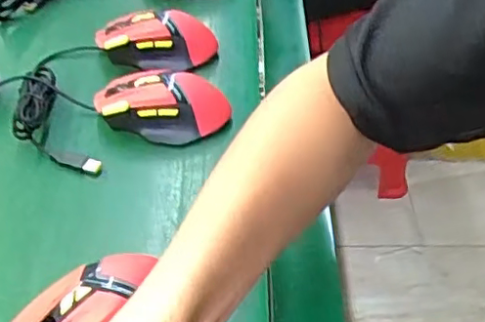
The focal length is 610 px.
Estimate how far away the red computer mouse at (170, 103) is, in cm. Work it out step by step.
Opposite edges: (92, 103), (232, 112)
Real size ~ 12.6 cm
Apparent size = sqrt((232 - 92)**2 + (112 - 103)**2) = 140 px
Depth = focal length * real size / apparent size = 610 * 12.6 / 140 = 54.9 cm
